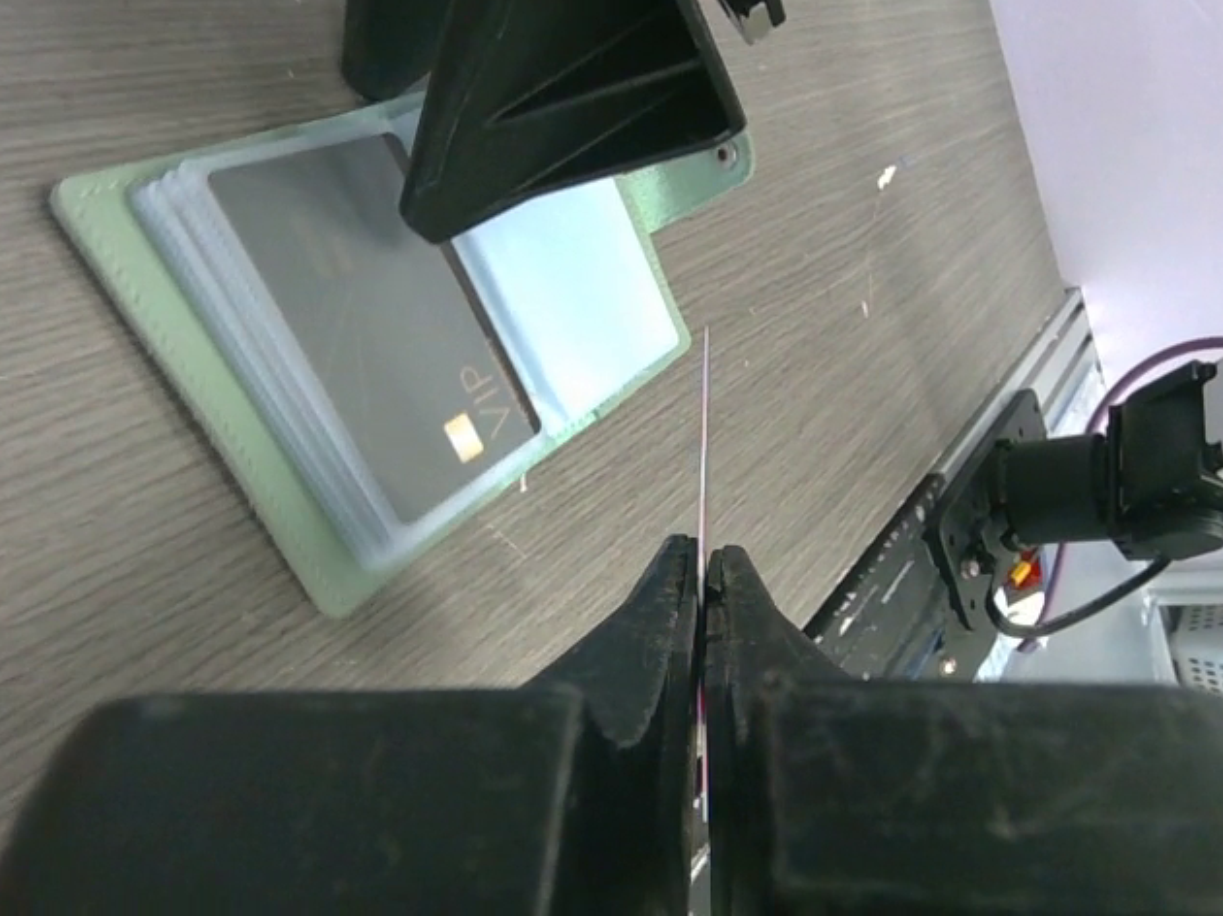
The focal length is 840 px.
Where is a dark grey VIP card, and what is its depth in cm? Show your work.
Pixel: (371, 290)
Edges: (296, 154), (476, 472)
Span in pixels = √((476 - 296)² + (472 - 154)²) = 365 px
True span ≈ 8.4 cm
Depth = focal length × true span / span in pixels = 840 × 8.4 / 365 = 19.3 cm
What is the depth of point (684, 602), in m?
0.109
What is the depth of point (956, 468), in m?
0.482
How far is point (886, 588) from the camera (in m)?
0.401
